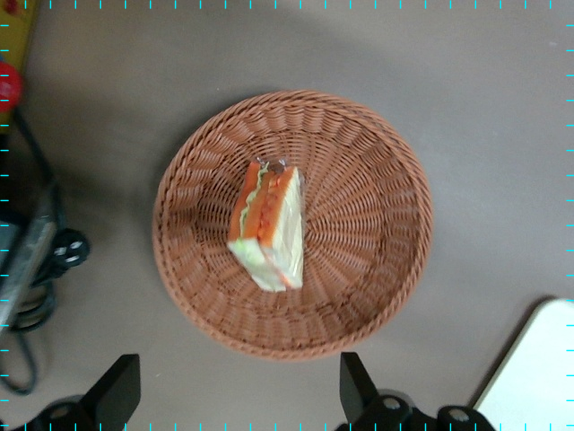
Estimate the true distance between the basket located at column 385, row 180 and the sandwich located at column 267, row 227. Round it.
17 cm.

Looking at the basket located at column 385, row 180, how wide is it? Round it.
29 cm.

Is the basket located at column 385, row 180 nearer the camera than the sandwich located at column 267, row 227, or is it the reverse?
The sandwich.

